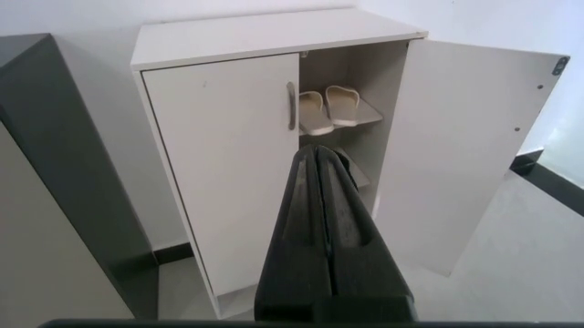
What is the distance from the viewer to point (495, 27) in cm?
87.9

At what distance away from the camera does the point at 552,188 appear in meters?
1.213

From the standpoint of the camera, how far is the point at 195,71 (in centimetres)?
42.3

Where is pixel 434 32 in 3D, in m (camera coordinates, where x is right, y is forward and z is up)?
(0.393, 0.813, 0.372)

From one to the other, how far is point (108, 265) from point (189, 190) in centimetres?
24.0

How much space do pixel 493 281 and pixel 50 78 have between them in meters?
1.192

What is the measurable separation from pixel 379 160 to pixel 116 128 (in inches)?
24.29

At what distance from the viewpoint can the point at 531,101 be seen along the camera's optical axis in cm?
52.7

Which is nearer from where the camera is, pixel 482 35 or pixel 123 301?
pixel 123 301

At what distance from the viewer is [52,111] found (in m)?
0.507

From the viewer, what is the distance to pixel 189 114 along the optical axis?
1.488 feet

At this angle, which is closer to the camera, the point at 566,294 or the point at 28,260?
the point at 28,260

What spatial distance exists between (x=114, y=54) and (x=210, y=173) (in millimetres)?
337

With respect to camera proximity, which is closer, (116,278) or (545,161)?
(116,278)

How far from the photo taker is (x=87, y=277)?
57.3cm

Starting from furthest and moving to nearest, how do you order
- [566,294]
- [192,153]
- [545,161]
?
[545,161]
[566,294]
[192,153]

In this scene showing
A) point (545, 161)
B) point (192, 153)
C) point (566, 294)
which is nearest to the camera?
point (192, 153)

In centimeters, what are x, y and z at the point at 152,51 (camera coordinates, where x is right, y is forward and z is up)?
(-20.8, 44.6, 17.5)

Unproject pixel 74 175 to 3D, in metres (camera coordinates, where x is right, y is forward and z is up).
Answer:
(-0.391, 0.533, -0.014)

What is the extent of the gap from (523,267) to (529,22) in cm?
74.7

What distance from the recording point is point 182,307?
87.3cm

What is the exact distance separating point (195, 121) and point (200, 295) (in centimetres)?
64.5

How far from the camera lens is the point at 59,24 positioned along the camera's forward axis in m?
0.553
